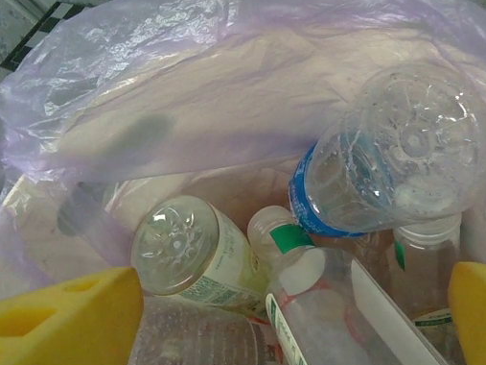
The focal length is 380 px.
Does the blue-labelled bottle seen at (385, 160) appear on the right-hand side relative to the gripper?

yes

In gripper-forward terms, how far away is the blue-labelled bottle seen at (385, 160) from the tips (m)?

Something like 0.076 m.

